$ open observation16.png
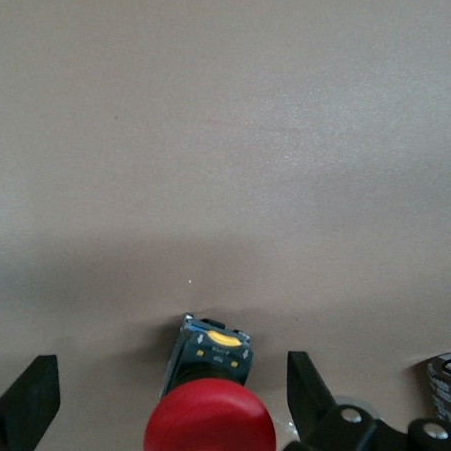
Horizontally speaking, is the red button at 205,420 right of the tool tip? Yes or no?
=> yes
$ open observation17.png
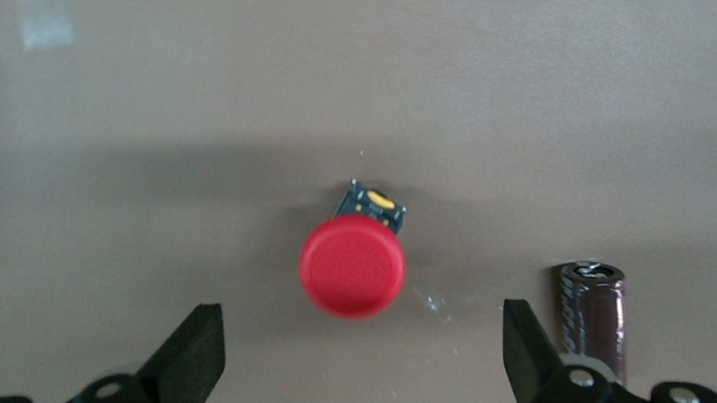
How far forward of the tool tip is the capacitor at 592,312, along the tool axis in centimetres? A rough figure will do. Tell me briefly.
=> Something like 7cm.
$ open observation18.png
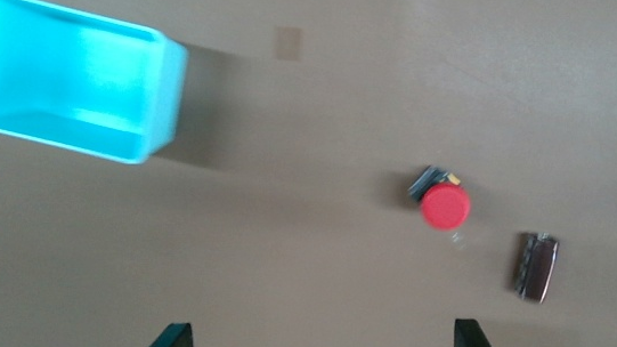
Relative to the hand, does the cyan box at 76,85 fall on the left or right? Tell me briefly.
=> Looks like left.
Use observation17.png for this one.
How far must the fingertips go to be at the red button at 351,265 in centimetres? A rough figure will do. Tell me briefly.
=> 2cm.
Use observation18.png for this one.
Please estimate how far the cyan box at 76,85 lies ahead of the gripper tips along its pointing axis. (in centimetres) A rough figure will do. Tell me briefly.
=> 26cm ahead.
